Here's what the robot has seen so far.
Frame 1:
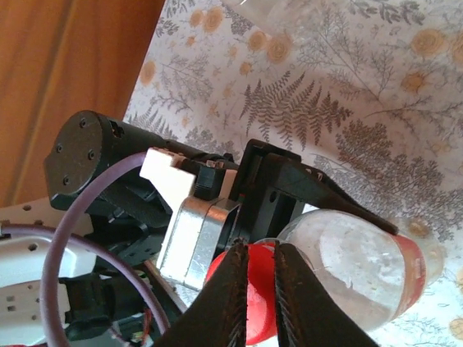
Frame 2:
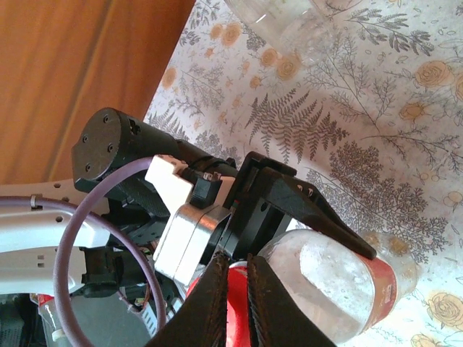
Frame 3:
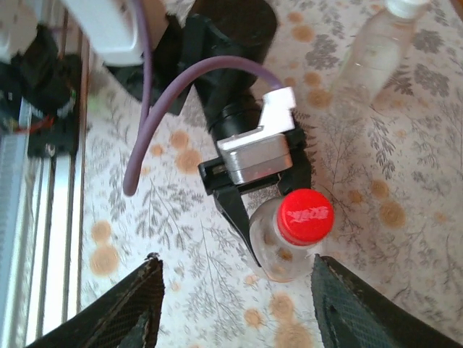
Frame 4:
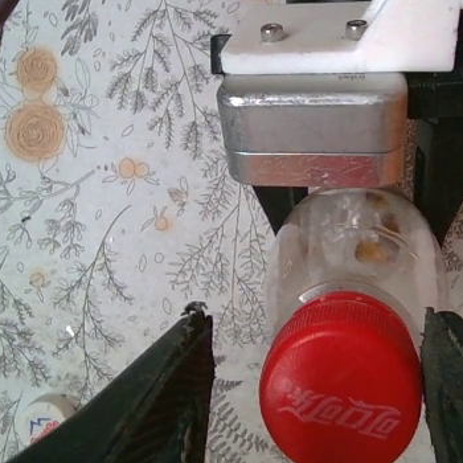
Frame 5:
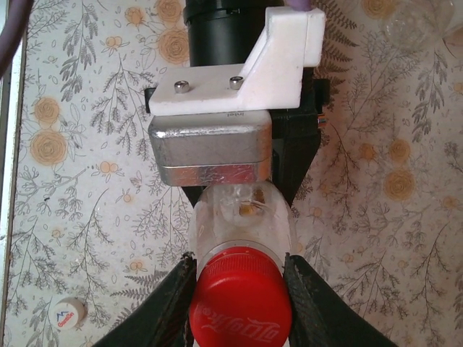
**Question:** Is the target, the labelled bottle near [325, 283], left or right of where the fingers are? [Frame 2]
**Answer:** right

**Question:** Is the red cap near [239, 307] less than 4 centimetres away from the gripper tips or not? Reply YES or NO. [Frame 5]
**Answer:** YES

